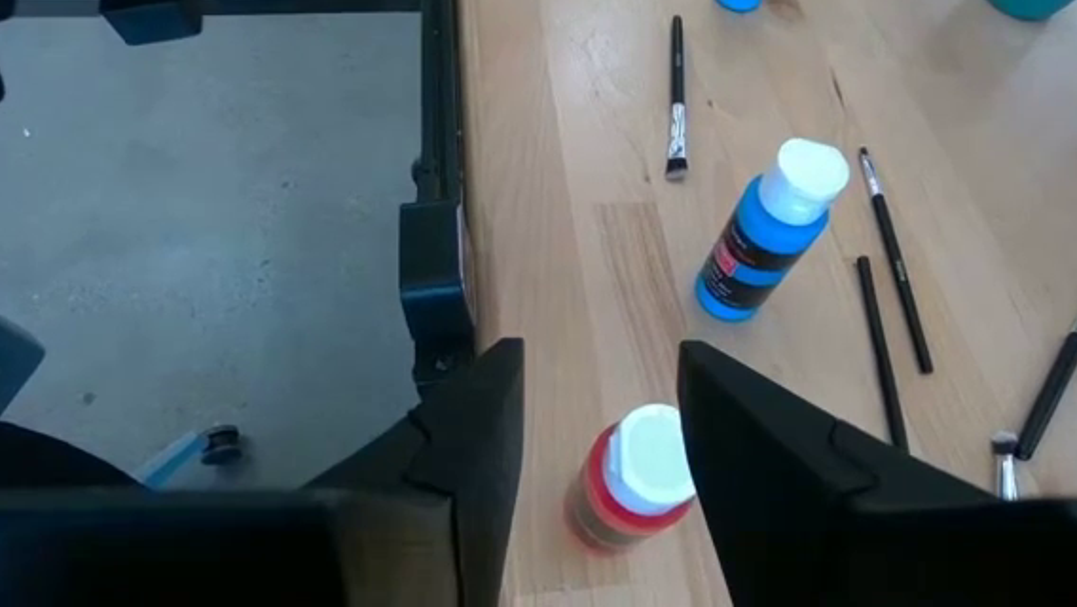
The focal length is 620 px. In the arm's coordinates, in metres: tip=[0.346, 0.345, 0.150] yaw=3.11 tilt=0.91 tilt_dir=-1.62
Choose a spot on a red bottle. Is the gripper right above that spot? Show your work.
Red bottle: pixel (638, 475)
Where the gripper would land: (570, 501)
Offset right in the picture ≈ 0.014 m
Offset up in the picture ≈ -0.004 m
Picture right, in the arm's axes = (cos(yaw), sin(yaw)) = (cos(3.11), sin(3.11)) = (-1.000, 0.032)
Picture up, in the arm's axes = (-sin(yaw), cos(yaw)) = (-0.032, -1.000)
Move = offset right * picture right + offset up * picture up = 0.014 * (-1.000, 0.032) + (-0.004) * (-0.032, -1.000) = (-0.014, 0.004) m
New position = tip + move = (0.346, 0.345) + (-0.014, 0.004) = (0.332, 0.349) m
Distance to move = sqrt((-0.014)^2 + 0.004^2) = 0.015 m
Lined up (within 0.02 m)? 0.015 < 0.02, so yes
